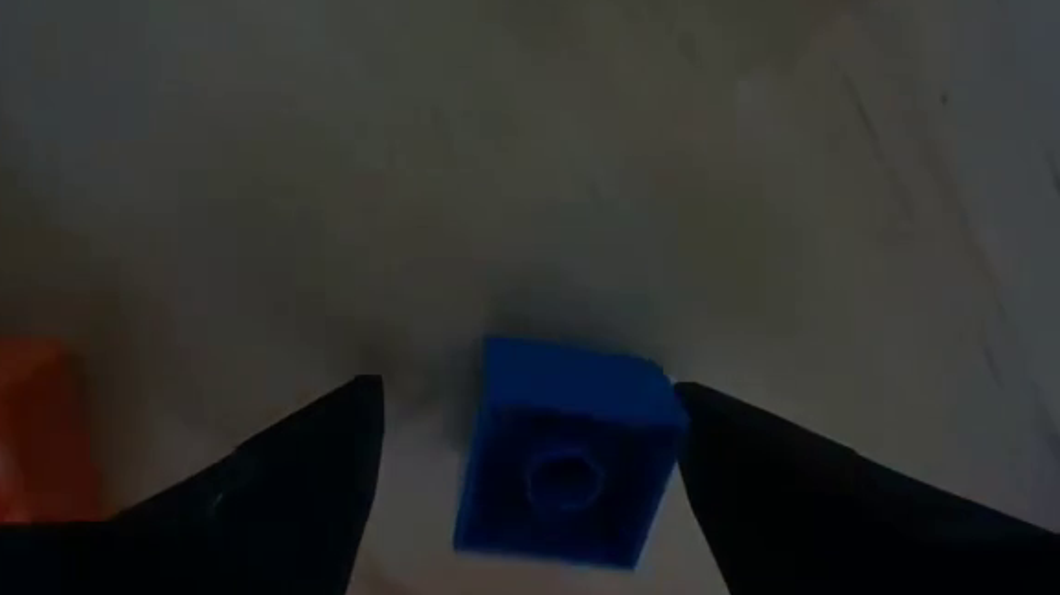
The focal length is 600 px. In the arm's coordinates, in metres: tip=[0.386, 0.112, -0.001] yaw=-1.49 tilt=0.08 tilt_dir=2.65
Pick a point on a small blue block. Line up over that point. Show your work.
Small blue block: at (585, 419)
Spot straight below the gripper: (535, 398)
Error right in the image ≈ 0.007 m
Error up in the image ≈ 0.007 m (measured in the arm's xy plane; from this camera angle, the point appears below the landing spot)
Image right, in the arm's axes = (cos(yaw), sin(yaw)) = (cos(-1.49), sin(-1.49)) = (0.081, -0.997)
Image up, in the arm's axes = (-sin(yaw), cos(yaw)) = (0.997, 0.081)
Move = error right × image right + error up × image up = 0.007 × (0.081, -0.997) + 0.007 × (0.997, 0.081) = (0.008, -0.006) m
Goal = tip + move = (0.386, 0.112) + (0.008, -0.006) = (0.394, 0.106) m
Length of the move = √(0.008² + (-0.006)²) = 0.010 m
Lined up before the move (within 0.02 m)? 0.010 < 0.02, so yes
